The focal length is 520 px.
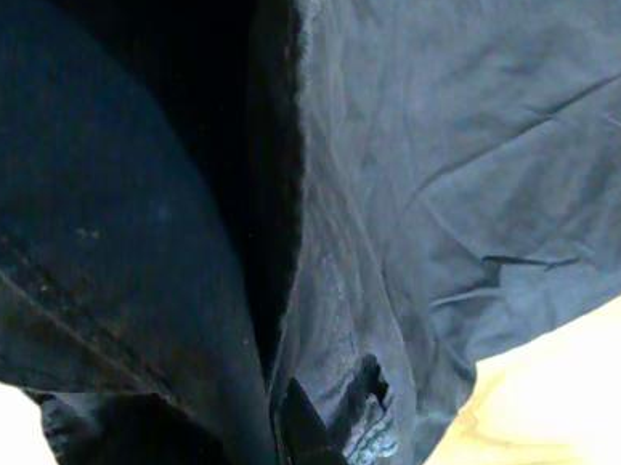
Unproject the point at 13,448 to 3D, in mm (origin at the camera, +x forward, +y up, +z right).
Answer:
(221, -97, -133)

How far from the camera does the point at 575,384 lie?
37.2cm

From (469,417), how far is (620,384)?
5.27 inches

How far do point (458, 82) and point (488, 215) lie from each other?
0.075 m

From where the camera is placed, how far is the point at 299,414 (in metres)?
0.077

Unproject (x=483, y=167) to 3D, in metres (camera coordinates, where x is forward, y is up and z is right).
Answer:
(0.300, 0.036, 0.095)

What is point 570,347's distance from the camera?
36.6 centimetres

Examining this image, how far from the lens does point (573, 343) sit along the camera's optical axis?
1.204 feet

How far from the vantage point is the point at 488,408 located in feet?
1.118

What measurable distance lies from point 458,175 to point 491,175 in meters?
0.022

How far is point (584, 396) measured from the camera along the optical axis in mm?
378

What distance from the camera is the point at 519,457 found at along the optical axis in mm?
358

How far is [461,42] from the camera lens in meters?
0.287

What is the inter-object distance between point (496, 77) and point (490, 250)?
0.318ft

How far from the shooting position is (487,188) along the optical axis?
0.988 ft

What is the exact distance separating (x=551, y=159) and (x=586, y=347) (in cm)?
14.0

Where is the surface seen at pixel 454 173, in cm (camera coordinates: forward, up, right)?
(29.4, 3.2, 7.8)

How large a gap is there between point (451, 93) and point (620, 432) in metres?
0.283
